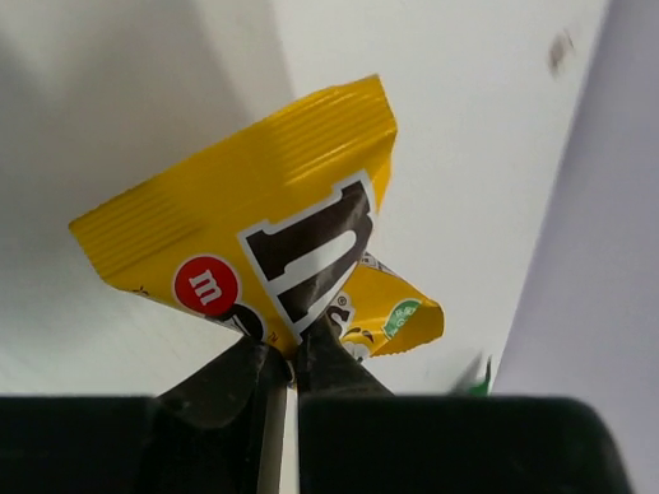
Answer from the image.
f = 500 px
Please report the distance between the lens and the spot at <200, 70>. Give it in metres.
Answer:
0.126 m
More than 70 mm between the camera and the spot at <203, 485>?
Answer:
no
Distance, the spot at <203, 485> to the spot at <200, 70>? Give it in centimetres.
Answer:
10.4 cm
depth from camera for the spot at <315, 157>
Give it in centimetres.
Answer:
9.4 cm
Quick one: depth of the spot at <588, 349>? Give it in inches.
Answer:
22.3 in
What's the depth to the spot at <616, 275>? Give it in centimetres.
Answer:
46.2 cm
